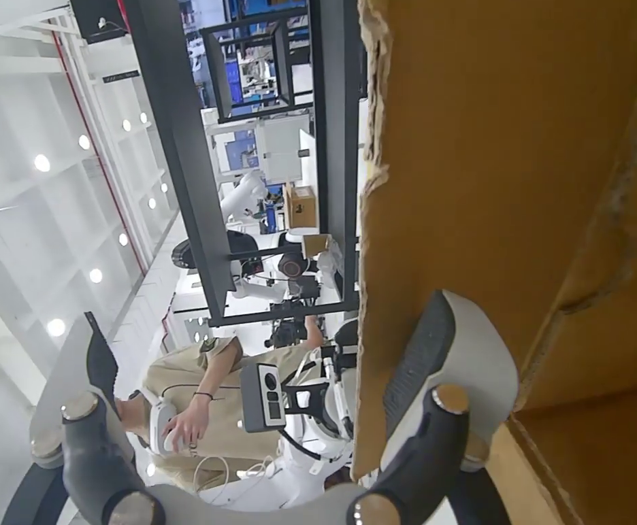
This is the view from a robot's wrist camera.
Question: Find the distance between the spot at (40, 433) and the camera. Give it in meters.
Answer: About 0.064 meters from the camera.

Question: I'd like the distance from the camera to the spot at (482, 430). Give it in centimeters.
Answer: Estimated at 7.9 centimeters.

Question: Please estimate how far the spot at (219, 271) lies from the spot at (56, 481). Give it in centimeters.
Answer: approx 73.8 centimeters

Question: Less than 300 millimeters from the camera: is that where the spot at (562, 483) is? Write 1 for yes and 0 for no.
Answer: 1

